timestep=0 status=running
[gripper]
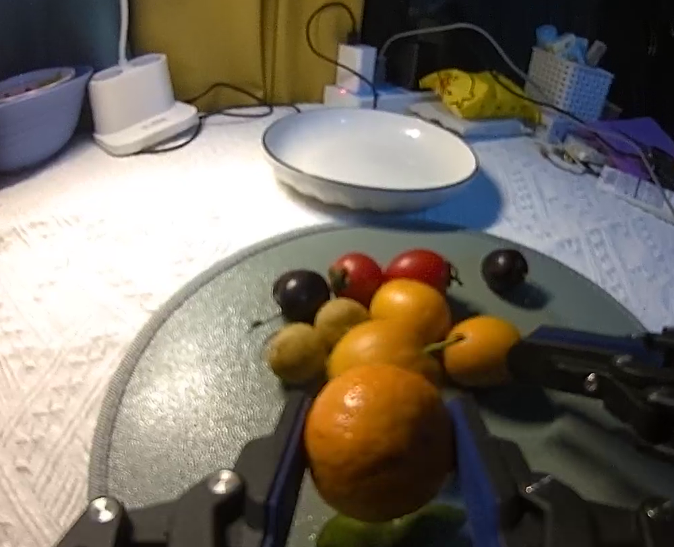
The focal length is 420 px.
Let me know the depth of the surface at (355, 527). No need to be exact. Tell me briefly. It's about 12 centimeters away.
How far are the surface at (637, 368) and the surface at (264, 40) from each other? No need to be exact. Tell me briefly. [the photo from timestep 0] Straight line: 48 centimeters.
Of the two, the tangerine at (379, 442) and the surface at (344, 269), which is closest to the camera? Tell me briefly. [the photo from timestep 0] Closer: the tangerine at (379, 442)
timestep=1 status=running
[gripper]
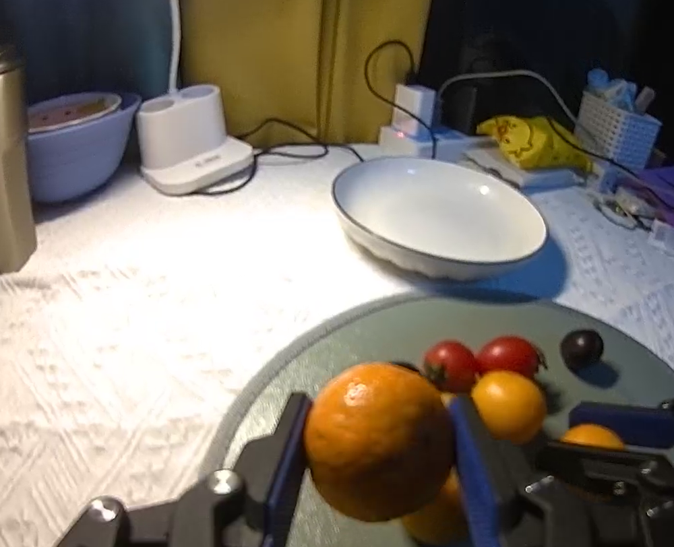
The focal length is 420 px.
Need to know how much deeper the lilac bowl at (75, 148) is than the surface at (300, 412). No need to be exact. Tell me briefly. That's about 18 centimeters.
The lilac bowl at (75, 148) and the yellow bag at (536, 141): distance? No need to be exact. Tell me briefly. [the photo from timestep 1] ~47 centimeters
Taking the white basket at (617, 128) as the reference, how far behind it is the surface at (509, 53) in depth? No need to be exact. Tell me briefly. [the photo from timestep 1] Estimated 10 centimeters.
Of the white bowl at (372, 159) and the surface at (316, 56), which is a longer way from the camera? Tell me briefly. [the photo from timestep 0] It's the surface at (316, 56).
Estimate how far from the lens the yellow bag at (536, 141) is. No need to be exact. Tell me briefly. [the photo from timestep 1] The yellow bag at (536, 141) sits about 42 centimeters away.
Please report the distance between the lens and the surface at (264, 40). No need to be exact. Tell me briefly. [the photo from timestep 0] Approximately 43 centimeters.
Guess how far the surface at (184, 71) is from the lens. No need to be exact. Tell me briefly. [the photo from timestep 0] I'd estimate 42 centimeters.
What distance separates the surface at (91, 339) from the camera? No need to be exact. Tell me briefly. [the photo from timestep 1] Its depth is about 21 centimeters.
